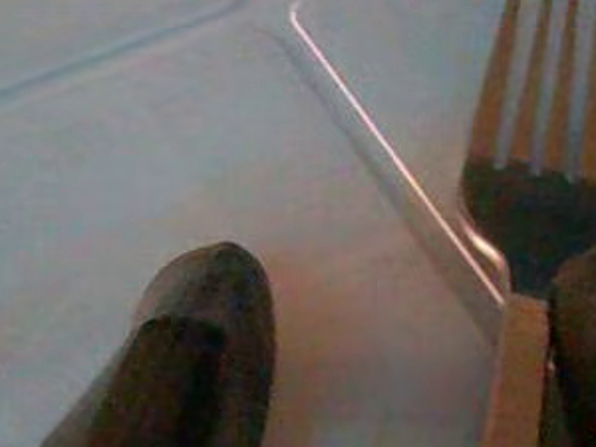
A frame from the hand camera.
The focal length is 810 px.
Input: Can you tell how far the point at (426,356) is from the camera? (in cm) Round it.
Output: The point at (426,356) sits about 11 centimetres away.
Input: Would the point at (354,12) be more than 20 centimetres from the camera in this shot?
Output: no
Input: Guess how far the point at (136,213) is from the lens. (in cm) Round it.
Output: 12 centimetres.
